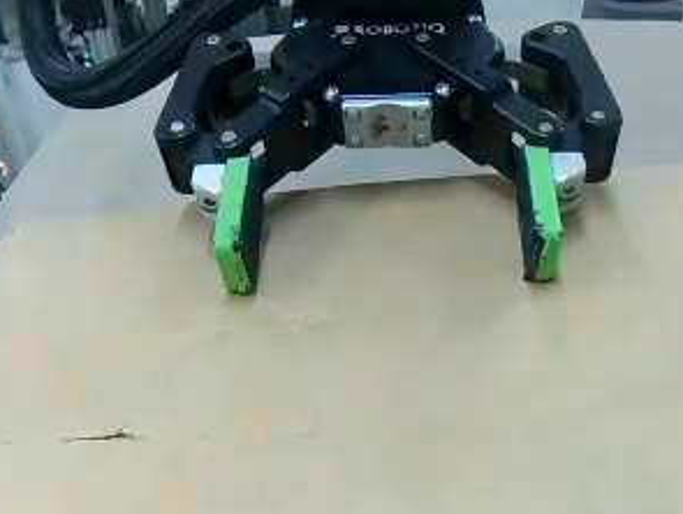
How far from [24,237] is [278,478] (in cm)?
16.2

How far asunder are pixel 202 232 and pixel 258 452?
0.124 m

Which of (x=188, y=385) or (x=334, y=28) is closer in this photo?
(x=188, y=385)

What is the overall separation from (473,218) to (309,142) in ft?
0.220

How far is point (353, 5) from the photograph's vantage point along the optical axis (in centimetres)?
29.1

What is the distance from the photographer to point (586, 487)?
16.2 cm

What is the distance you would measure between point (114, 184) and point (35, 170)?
0.280 ft

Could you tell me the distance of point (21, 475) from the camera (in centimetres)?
18.3

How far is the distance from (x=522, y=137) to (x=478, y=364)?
0.306 ft

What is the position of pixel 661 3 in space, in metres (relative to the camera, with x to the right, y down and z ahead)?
(0.859, -0.723, 2.128)

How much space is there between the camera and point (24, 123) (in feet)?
7.290

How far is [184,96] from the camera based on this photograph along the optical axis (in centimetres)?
28.1

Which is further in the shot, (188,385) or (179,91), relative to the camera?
(179,91)

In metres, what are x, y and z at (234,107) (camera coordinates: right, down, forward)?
(-0.039, -0.055, 0.302)

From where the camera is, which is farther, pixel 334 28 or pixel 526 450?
pixel 334 28

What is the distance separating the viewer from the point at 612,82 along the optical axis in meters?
0.615

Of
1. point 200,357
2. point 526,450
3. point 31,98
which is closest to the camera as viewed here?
point 526,450

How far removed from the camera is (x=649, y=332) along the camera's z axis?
7.93 inches

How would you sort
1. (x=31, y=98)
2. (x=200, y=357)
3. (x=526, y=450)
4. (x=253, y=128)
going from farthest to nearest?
(x=31, y=98) → (x=253, y=128) → (x=200, y=357) → (x=526, y=450)

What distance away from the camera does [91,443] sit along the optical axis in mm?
189

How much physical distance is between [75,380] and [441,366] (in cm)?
9.4

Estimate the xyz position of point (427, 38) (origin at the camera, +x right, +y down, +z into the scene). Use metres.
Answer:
(0.029, -0.078, 0.288)

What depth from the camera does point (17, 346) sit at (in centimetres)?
22.5
